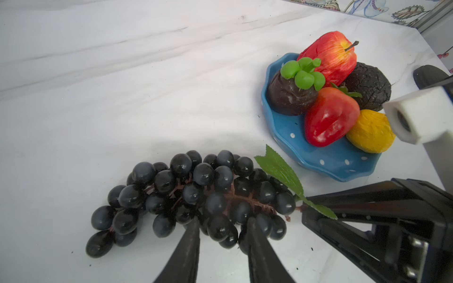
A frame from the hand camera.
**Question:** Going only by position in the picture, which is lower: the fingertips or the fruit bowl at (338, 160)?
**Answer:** the fingertips

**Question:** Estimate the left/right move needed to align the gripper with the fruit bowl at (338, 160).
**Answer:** right by 15.9 centimetres

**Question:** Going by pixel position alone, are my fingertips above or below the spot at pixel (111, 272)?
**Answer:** above

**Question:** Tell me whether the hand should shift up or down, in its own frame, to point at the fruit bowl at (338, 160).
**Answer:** down

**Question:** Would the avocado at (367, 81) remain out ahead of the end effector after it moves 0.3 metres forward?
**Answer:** no

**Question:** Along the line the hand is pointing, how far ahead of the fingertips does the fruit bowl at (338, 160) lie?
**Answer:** 12.1 centimetres

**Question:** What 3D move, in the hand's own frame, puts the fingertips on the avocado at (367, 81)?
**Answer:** right by 19.4 centimetres, up by 5.5 centimetres and forward by 16.2 centimetres

